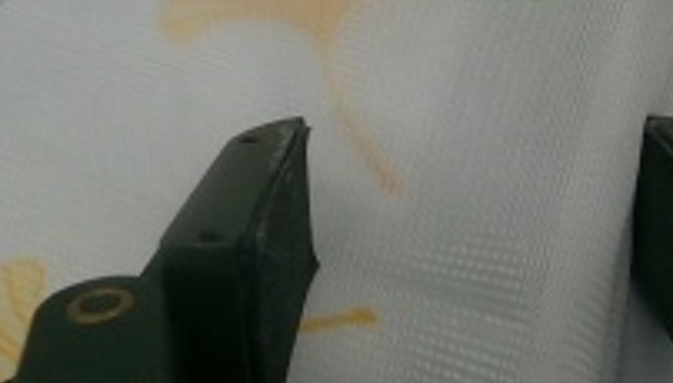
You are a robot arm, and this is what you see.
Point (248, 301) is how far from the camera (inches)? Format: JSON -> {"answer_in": 2.9}
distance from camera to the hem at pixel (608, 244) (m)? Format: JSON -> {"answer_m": 0.084}
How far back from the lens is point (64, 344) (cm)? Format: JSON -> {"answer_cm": 6.7}
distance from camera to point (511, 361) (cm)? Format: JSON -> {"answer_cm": 8.3}
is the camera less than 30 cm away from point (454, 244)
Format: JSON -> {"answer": true}
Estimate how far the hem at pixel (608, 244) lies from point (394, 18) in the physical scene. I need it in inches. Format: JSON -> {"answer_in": 2.2}
